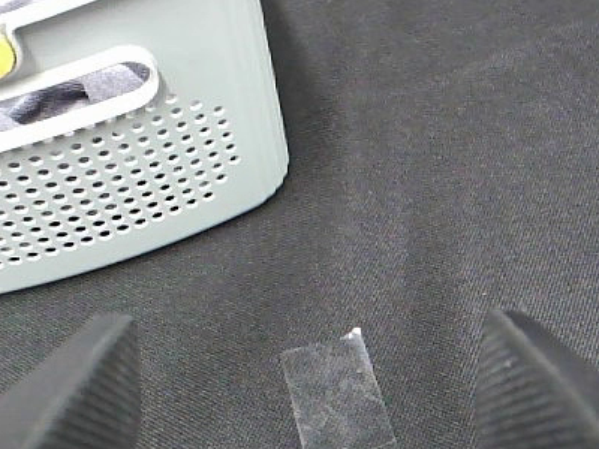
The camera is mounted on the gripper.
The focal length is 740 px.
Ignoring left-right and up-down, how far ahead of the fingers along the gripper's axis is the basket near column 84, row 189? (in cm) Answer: Close to 25.5 cm.
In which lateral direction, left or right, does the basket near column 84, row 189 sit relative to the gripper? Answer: Easy: left.
